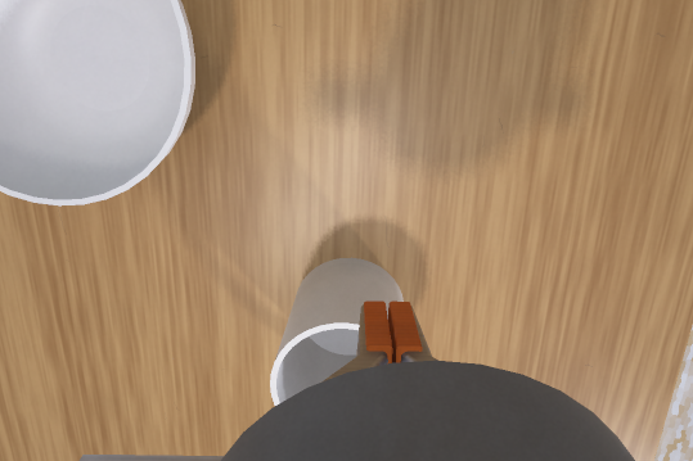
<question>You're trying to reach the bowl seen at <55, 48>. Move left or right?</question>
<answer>Left.</answer>
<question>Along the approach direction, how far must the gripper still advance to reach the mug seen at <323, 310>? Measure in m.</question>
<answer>0.052 metres.</answer>
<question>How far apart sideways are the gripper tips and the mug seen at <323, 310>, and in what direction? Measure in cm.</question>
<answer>Left 2.6 centimetres.</answer>
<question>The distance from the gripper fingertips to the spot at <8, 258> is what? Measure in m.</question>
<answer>0.267 metres.</answer>
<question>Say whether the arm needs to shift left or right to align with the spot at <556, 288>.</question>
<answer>Right.</answer>
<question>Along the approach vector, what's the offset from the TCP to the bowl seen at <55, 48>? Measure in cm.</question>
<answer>11.7 centimetres.</answer>
